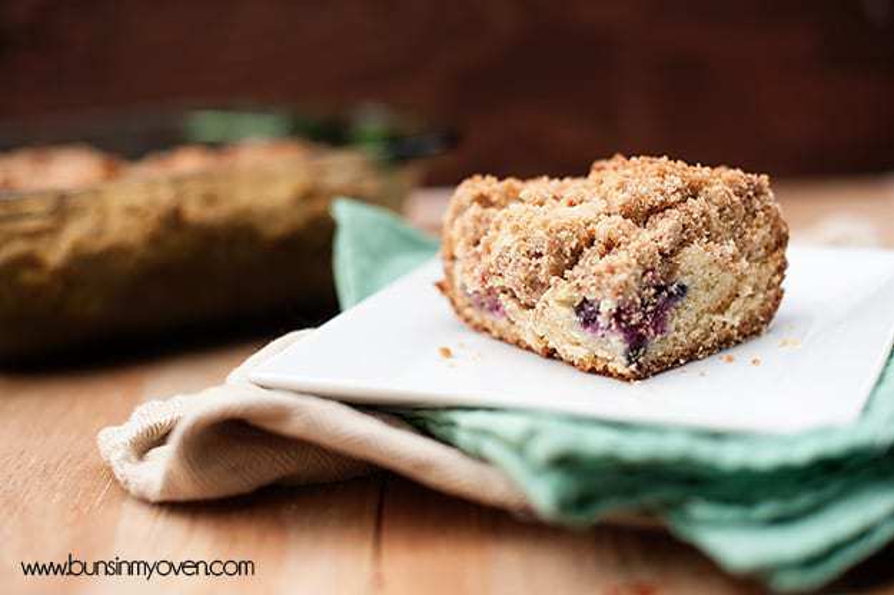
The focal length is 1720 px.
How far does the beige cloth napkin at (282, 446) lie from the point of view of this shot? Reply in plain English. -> The beige cloth napkin at (282, 446) is at a depth of 473 mm.
